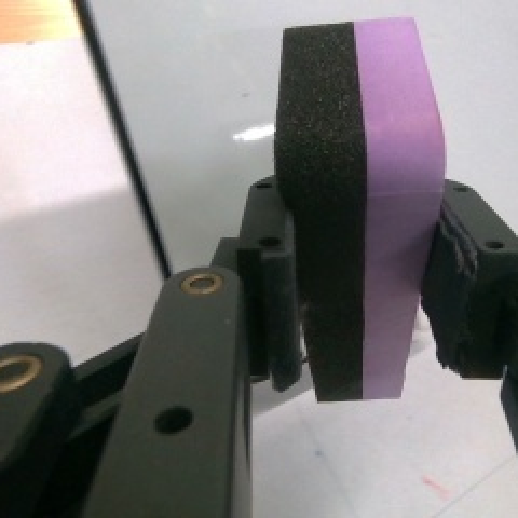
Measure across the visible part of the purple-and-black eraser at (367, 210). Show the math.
Real size ≈ 3.0 cm
Edges: (295, 217), (439, 204)
Apparent size = √((439 − 295)² + (217 − 204)²) = 145 px
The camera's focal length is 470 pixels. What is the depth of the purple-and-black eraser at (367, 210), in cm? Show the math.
Distance from the camera = focal length × real size / apparent size = 470 × 3.0 / 145 = 9.7 cm
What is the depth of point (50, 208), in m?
0.26
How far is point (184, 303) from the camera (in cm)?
7.4
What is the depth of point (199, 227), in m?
0.17
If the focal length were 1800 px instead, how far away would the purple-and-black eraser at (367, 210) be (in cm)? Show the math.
Distance from the camera = focal length × real size / apparent size = 1800 × 3.0 / 145 = 37.2 cm
